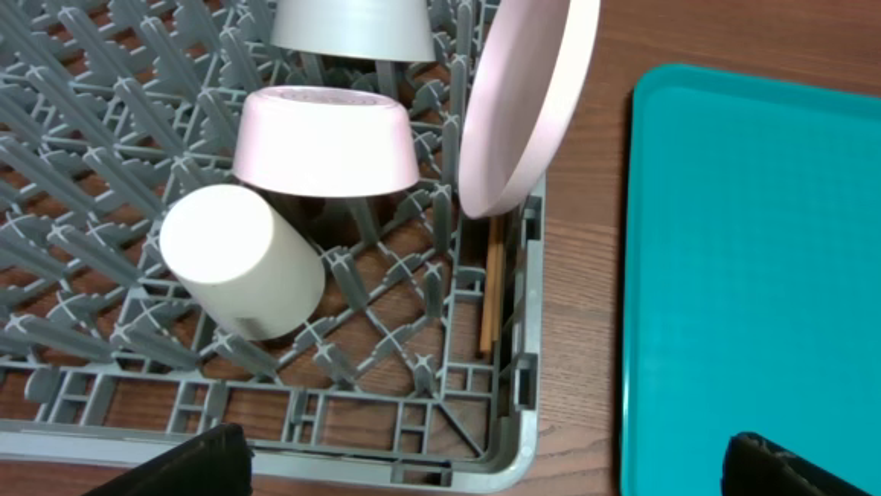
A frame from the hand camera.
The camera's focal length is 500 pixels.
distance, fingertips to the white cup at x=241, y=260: 8 inches
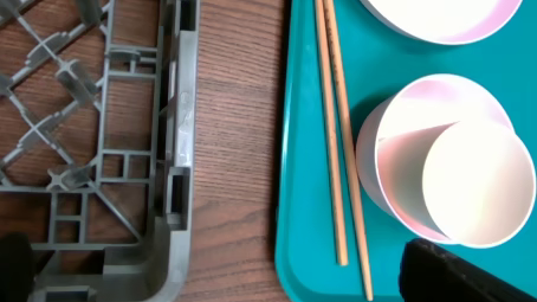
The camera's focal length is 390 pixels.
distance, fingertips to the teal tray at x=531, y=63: 16 inches
